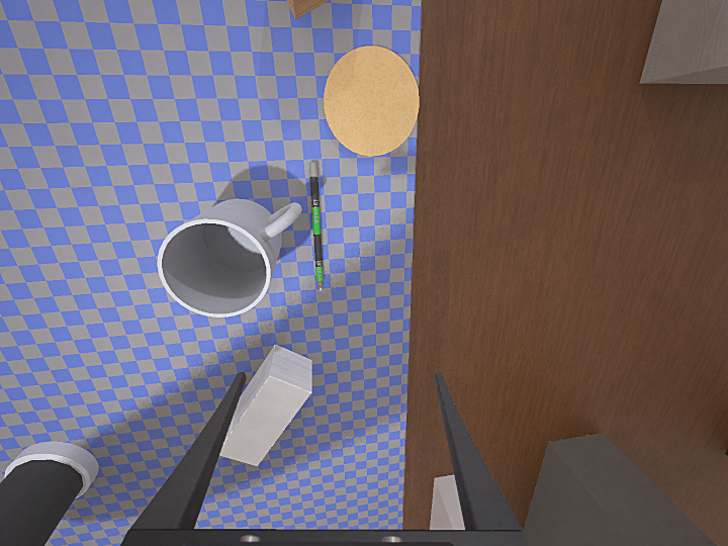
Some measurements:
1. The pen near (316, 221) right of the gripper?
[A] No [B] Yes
A
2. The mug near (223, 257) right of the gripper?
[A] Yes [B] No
B
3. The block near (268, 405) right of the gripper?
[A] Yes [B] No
B
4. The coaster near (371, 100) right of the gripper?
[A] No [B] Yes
B
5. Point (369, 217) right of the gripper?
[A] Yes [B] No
A
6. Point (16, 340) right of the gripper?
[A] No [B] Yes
A
